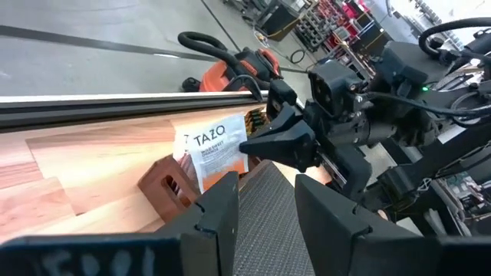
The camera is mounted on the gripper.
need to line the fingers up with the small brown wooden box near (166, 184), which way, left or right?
left

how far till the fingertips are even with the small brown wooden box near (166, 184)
about 13.7 centimetres

